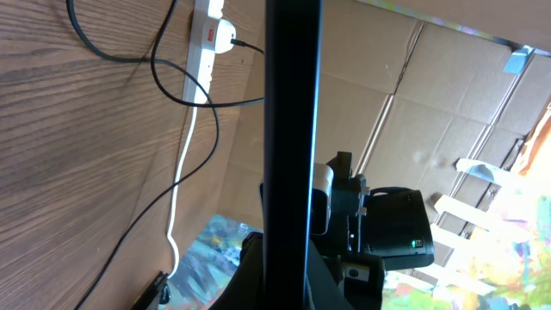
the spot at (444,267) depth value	101.0 centimeters
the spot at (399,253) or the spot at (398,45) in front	The spot at (399,253)
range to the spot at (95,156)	31.6 centimeters
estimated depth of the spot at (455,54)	80.3 centimeters
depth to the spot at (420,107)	85.7 centimeters
